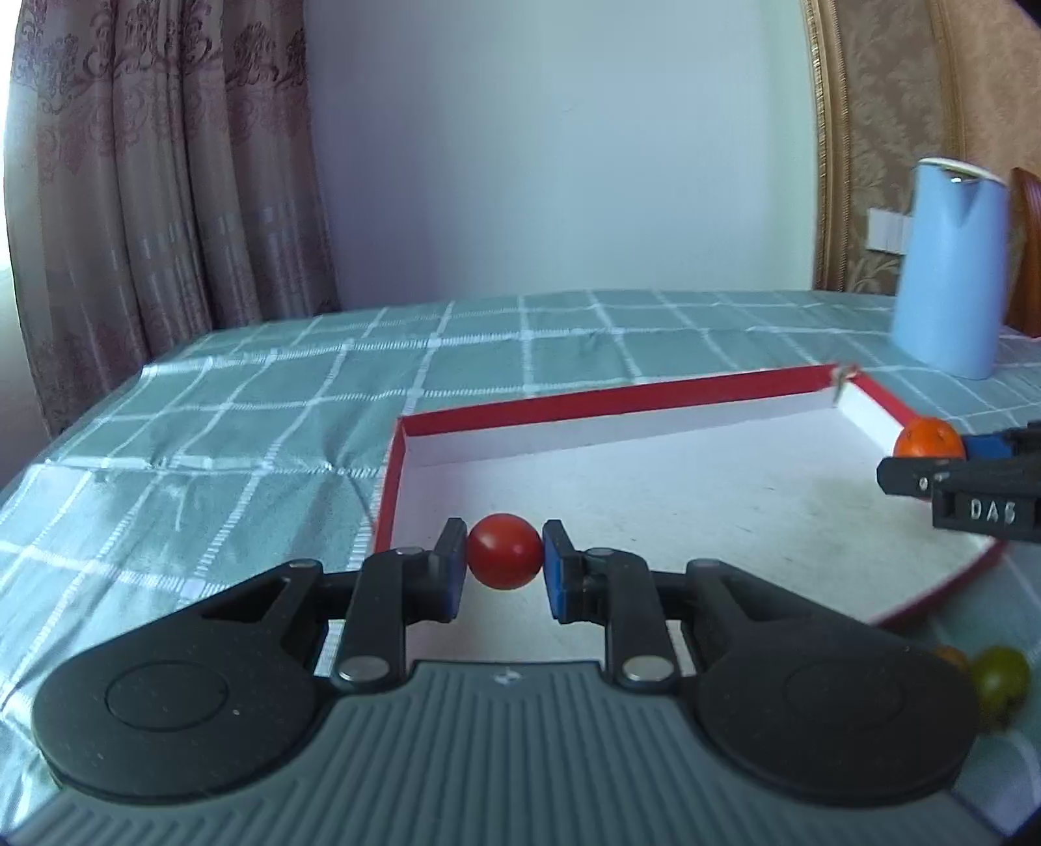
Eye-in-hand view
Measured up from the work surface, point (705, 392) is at 2.6 cm.
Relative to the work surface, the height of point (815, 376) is 3.0 cm.
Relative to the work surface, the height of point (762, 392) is 2.3 cm.
